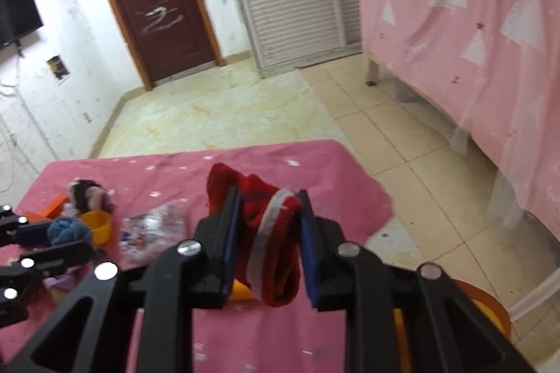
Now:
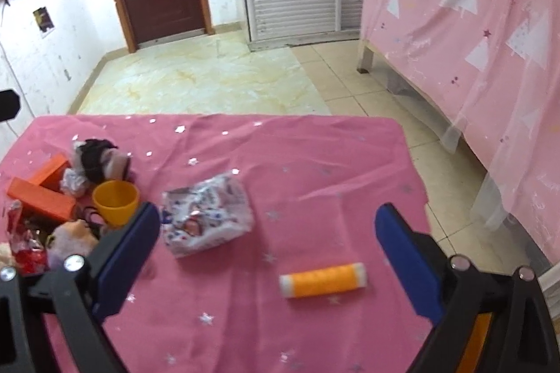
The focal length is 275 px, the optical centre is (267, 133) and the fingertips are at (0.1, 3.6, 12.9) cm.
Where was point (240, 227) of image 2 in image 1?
[168, 243]
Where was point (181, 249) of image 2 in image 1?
[131, 259]
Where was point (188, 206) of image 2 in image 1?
[139, 228]
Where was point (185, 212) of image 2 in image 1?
[137, 233]
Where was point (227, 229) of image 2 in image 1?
[158, 245]
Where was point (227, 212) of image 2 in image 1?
[163, 232]
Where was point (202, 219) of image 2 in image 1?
[145, 237]
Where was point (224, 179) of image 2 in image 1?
[167, 207]
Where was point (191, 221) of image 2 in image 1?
[139, 239]
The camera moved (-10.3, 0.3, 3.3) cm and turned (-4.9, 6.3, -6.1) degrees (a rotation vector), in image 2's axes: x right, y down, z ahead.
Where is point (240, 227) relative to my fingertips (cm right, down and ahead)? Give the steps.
Match in image 1: (168, 243)
Lens distortion: too large to triangulate
Depth by eye: about 18.1 cm
Right of the camera: about -1.9 cm
Down from the camera: about 6.5 cm
From the fingertips = (right, down, depth) - fingertips = (-1.9, 6.5, 18.1) - (0.1, 3.6, 12.9) = (-2.0, 2.9, 5.2) cm
Would closing now pinch that exact spot? no
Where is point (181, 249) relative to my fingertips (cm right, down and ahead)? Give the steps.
Match in image 1: (131, 259)
Lens distortion: too large to triangulate
Depth by eye: about 18.2 cm
Right of the camera: about -6.3 cm
Down from the camera: about 8.5 cm
From the fingertips = (right, down, depth) - fingertips = (-6.3, 8.5, 18.2) - (0.1, 3.6, 12.9) = (-6.4, 4.9, 5.3) cm
Would closing now pinch that exact spot? no
